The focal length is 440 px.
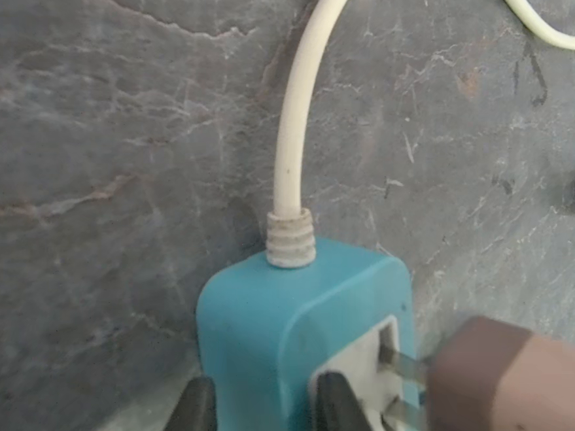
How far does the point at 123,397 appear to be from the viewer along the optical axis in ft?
0.342

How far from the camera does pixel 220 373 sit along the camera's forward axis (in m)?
0.109

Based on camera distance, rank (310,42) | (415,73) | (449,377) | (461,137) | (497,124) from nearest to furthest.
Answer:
(449,377), (310,42), (415,73), (461,137), (497,124)

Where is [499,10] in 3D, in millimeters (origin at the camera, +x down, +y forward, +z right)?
(-96, 217, 105)

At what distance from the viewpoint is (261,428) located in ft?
0.330

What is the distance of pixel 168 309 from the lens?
0.109m

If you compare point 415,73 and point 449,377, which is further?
point 415,73

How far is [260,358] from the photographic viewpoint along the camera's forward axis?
0.096 m

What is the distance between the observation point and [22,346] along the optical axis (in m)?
0.087

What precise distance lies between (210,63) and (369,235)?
0.084 m

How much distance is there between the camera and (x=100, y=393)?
10.0cm

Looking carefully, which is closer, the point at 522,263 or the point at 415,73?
the point at 415,73

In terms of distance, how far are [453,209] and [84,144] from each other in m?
0.162

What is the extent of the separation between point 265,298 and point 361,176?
0.223 feet

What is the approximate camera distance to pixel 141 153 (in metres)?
0.099

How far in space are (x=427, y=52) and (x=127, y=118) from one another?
0.130 m

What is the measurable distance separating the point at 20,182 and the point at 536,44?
272 millimetres

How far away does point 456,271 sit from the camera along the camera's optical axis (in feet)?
0.690

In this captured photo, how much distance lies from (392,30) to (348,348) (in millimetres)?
107

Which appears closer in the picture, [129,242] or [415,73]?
[129,242]

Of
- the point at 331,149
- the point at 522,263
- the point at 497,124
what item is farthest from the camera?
the point at 522,263

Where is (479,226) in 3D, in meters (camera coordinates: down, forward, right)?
(0.003, 0.222, 0.091)

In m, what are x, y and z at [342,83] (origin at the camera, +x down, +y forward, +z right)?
(-0.041, 0.143, 0.018)
